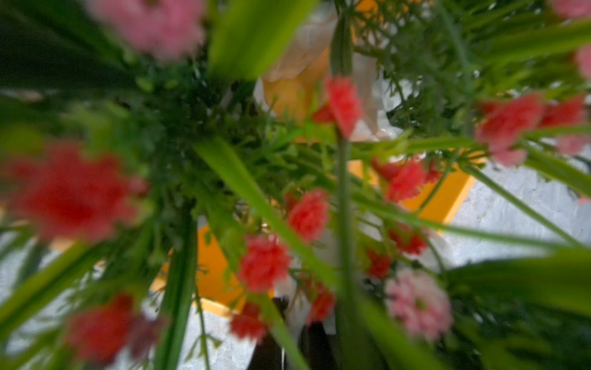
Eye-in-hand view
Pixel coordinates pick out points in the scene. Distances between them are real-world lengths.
The estimated distance from the point at (313,342) to the point at (315,346) is 0.2cm.
The camera sees the point at (255,357) at a depth of 6.1cm.
The point at (315,346) sits 6.5cm from the camera.
The camera sees the point at (211,351) at a depth of 20.2cm.
The point at (497,212) is farther from the camera than the point at (313,342) by 21.7cm.
